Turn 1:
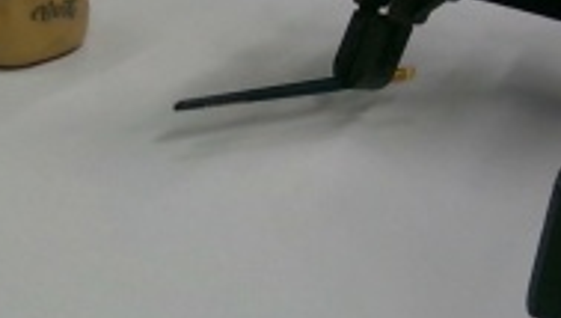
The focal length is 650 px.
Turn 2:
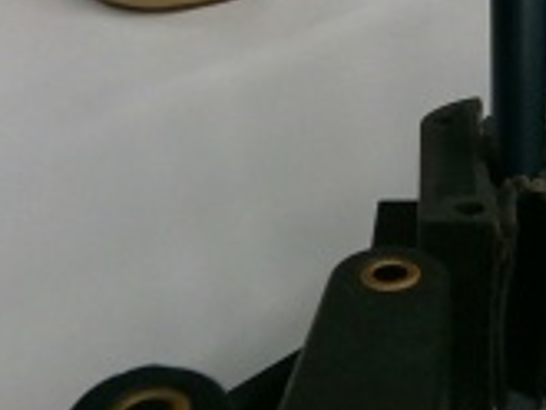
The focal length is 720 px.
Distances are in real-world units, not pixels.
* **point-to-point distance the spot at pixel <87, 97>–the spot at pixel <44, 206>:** 46 millimeters.
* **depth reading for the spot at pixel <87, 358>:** 174 millimeters.
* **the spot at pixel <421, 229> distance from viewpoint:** 77 millimeters.
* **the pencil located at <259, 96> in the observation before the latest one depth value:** 343 millimeters.
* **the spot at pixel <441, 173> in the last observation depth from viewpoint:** 85 millimeters.
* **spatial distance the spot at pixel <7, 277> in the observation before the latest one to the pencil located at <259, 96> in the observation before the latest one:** 168 millimeters.
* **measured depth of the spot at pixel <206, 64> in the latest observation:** 255 millimeters.
